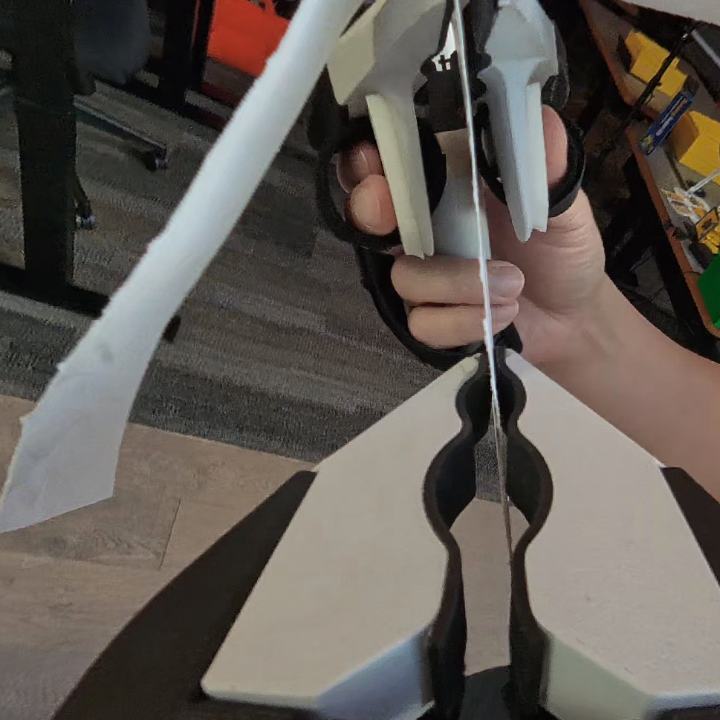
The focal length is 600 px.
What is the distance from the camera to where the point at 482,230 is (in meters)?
0.210

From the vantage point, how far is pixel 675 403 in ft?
1.011

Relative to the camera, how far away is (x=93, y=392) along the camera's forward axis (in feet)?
0.426

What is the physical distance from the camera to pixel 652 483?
0.083m

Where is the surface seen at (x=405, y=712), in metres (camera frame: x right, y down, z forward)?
(0.006, 0.043, 0.070)

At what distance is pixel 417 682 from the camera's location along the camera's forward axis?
69 mm

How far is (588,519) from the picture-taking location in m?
0.079

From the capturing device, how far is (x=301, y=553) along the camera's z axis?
8.3cm

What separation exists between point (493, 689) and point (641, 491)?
49.3 centimetres

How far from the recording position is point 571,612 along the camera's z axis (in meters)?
0.066

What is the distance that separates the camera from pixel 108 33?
167.6 centimetres

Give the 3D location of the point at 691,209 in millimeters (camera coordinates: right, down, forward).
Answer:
(1121, -502, 1852)

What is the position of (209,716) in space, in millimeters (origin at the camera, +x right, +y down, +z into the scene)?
(-15, 38, 65)
